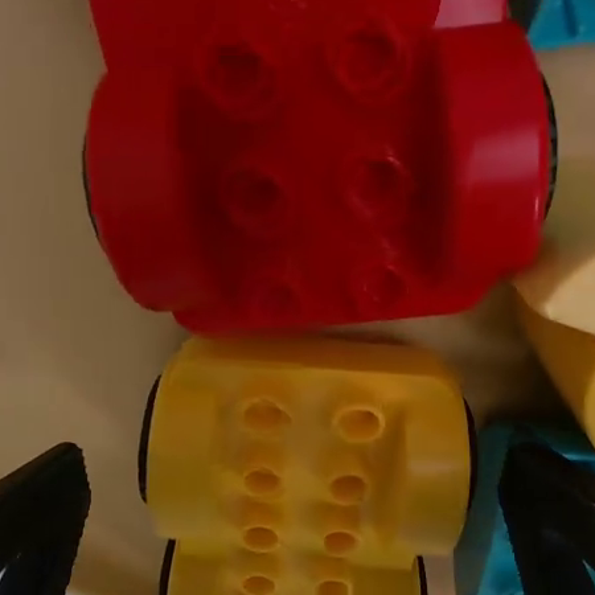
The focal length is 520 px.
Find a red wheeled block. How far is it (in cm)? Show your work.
Location: (314, 179)
Opposite edges: (87, 148), (548, 135)
Size in pixels = √((548 - 87)² + (148 - 135)²) = 461 px
Actual size ≈ 5.5 cm
Distance from the camera = focal length × actual size / size in pixels = 520 × 5.5 / 461 = 6.2 cm
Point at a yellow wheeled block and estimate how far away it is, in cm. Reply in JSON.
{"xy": [306, 443], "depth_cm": 8.9}
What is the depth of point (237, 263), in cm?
7.4
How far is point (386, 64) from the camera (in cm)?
6.1
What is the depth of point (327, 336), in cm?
10.3
